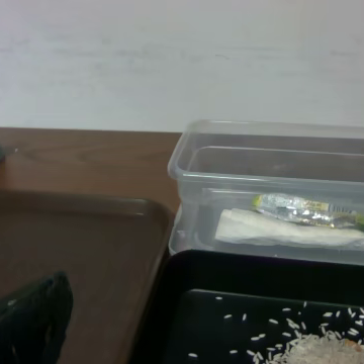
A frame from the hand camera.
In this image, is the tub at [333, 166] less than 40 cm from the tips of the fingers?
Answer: yes
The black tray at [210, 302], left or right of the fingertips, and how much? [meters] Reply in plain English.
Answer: The left/right displacement of the black tray at [210, 302] relative to the tool tip is 0.017 m to the left.
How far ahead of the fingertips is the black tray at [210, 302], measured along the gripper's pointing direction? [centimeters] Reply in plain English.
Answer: The gripper's remaining advance to be level with the black tray at [210, 302] is 14.7 cm.
